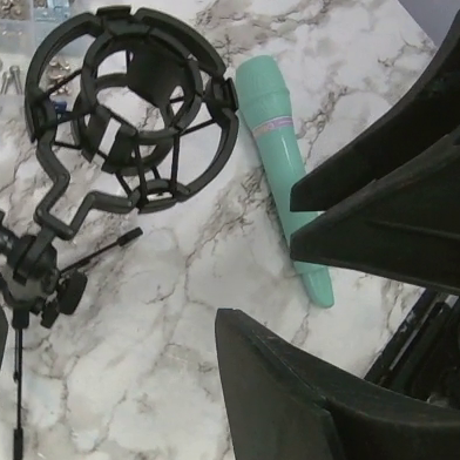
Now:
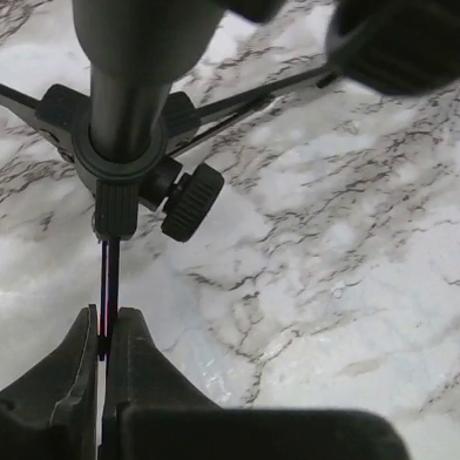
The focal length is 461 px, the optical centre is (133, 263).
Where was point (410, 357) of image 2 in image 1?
[138, 346]
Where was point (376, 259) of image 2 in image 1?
[106, 306]
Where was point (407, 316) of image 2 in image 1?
[131, 327]
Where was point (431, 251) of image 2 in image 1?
[133, 291]
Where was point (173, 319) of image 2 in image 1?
[12, 373]
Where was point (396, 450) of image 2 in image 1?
on the gripper
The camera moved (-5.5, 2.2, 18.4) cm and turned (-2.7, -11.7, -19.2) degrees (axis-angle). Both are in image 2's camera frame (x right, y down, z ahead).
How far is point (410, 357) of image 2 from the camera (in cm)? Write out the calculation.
In image 1: (138, 346)
Lens distortion: small
Corrected for the turn = (138, 346) rotated by (2.7, 11.7, 19.2) degrees = (207, 338)
Disparity in x = 207 − 410 = -203 px
Pixels from centre = 207 − 133 = 74 px
Depth = (focal length × move right − pixels from centre × move ahead) / disparity = (461 × (-5.5) − 74 × 18.4) / (-203) = (-2535.5 − 1361.6) / (-203) = -3897.1 / (-203) = 19.2 cm
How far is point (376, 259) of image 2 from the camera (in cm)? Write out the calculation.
In image 1: (106, 306)
Lens distortion: small
Corrected for the turn = (106, 306) rotated by (2.7, 11.7, 19.2) degrees = (190, 289)
Disparity in x = 190 − 376 = -186 px
Pixels from centre = 190 − 133 = 57 px
Depth = (focal length × move right − pixels from centre × move ahead) / disparity = (461 × (-5.5) − 57 × 18.4) / (-186) = (-2535.5 − 1048.8) / (-186) = -3584.3 / (-186) = 19.3 cm
